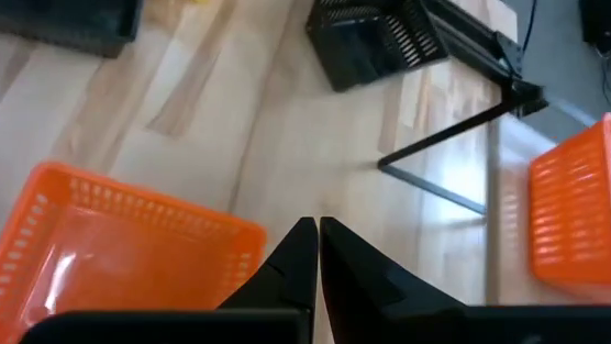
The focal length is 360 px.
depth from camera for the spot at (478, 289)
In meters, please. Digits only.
0.425
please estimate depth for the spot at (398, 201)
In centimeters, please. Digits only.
40.5
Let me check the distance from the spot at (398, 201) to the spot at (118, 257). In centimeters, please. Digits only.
28.4
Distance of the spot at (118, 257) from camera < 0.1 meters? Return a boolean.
False
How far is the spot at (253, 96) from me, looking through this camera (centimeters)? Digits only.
35.5
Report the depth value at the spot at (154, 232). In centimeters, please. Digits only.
27.6
